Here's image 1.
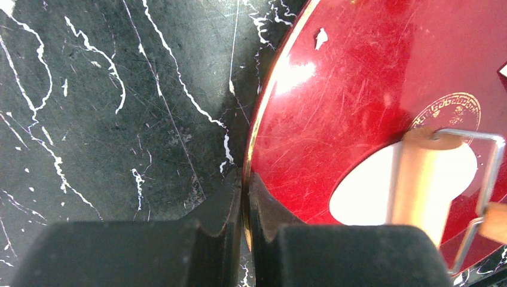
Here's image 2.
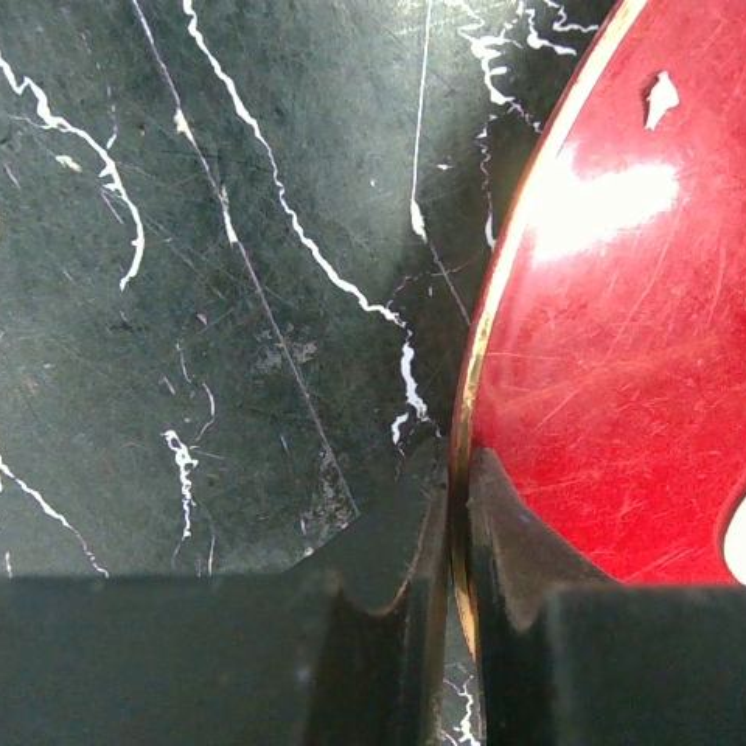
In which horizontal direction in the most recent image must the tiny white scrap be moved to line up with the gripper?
left
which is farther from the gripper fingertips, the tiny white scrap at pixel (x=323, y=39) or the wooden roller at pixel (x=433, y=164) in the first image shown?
wooden roller
